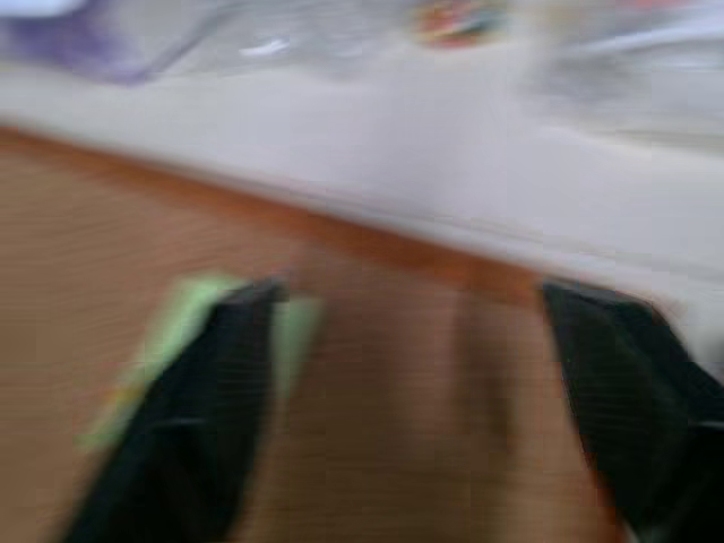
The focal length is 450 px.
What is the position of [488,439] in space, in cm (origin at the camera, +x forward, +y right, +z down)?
(13.7, 4.1, 5.2)

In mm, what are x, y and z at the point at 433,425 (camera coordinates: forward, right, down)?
(140, 24, 49)

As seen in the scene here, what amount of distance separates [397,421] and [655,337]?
89mm

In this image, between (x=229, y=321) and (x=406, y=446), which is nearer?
(x=229, y=321)

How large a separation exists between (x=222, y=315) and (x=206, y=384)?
0.01 m

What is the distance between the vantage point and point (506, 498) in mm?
127

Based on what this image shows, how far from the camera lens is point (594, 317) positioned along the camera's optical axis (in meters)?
0.08

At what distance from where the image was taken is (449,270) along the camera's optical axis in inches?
7.00

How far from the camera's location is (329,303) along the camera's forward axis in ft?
0.56

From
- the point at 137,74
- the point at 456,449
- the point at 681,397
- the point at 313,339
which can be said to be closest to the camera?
the point at 681,397

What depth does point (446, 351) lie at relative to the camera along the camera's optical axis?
15.6 centimetres

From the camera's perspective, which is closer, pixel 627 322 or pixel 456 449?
pixel 627 322

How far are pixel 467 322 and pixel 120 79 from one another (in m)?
0.28

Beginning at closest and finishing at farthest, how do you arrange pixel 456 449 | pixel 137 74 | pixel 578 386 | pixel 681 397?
pixel 681 397 → pixel 578 386 → pixel 456 449 → pixel 137 74

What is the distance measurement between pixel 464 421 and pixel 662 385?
8.6 centimetres

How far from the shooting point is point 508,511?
0.408ft

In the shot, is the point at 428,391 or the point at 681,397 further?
the point at 428,391

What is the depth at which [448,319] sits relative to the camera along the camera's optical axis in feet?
0.54

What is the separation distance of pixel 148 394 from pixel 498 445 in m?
0.11

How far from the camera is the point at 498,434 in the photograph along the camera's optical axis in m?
0.14

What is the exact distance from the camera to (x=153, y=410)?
6.2cm

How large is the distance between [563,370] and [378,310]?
0.09 m

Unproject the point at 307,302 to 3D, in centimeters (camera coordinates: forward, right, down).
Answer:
(17.3, -1.9, 1.2)
